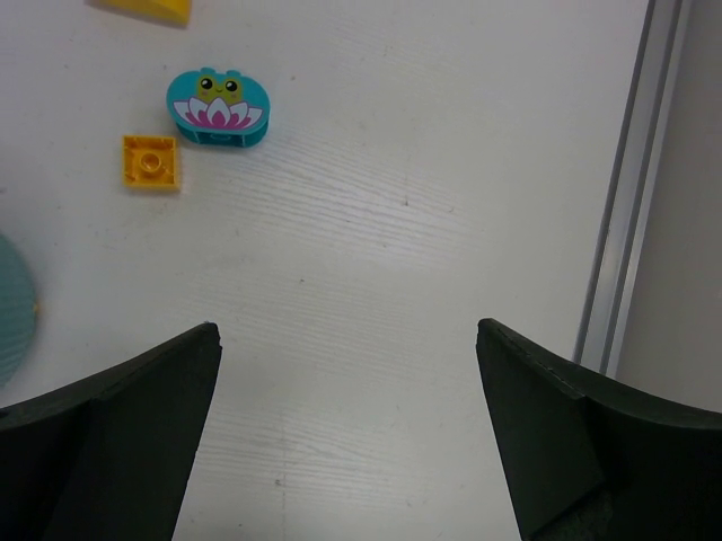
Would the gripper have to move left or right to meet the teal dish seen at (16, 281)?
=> Left, as far as I can tell.
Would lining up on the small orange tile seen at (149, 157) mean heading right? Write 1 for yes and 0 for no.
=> 0
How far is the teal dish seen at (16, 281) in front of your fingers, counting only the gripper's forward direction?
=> 7.7 centimeters in the pointing direction.
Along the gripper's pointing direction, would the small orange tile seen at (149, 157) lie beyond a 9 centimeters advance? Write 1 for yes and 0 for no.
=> 1
